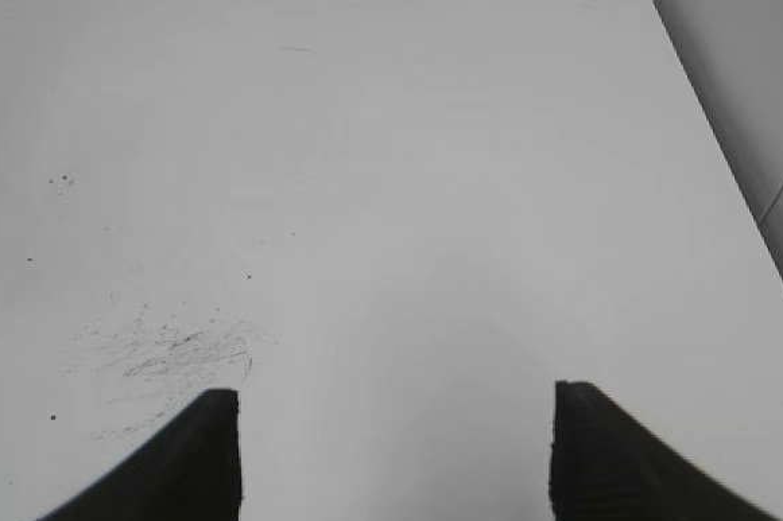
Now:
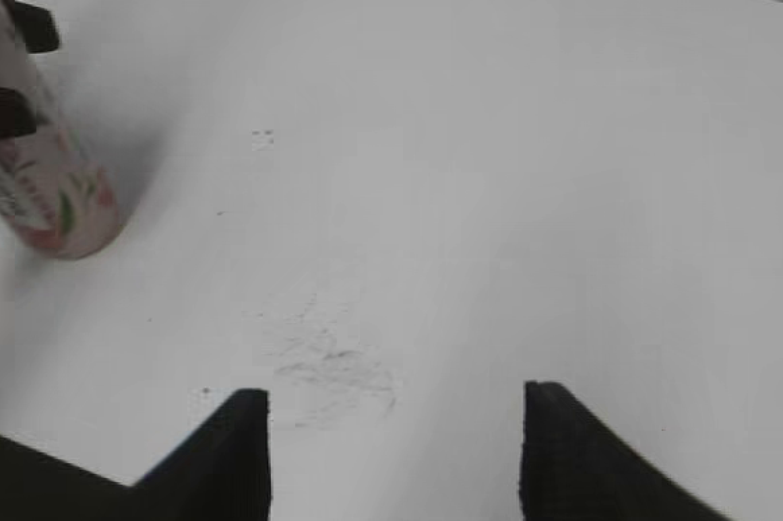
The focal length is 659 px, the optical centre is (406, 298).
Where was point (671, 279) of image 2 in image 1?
[473, 190]
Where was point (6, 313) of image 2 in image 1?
out of view
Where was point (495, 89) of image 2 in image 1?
[273, 90]
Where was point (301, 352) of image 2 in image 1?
[145, 350]
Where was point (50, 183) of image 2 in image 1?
out of view
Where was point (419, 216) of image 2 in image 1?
[232, 204]
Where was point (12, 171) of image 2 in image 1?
out of view
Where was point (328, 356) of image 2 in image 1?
[174, 345]
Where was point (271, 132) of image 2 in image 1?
[65, 176]
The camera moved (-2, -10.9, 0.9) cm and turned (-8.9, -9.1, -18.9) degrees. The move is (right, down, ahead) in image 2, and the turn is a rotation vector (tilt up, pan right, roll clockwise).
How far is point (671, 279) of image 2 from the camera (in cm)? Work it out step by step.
Match in image 1: (473, 190)
Lens distortion: small
Without the rotation = (473, 190) rotated by (8.9, 9.1, 18.9) degrees = (636, 125)
Disparity in y = 125 − 279 = -154 px
Pixels from centre = 125 − 298 = -173 px
Depth = (focal length × move down − pixels from centre × move ahead) / disparity = (659 × (-10.9) − (-173) × 0.9) / (-154) = (-7183.1 − (-155.7)) / (-154) = -7027.4 / (-154) = 45.6 cm
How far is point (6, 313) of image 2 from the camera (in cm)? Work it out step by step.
Match in image 1: out of view, so can't triangulate
Depth ≈ 41.5 cm
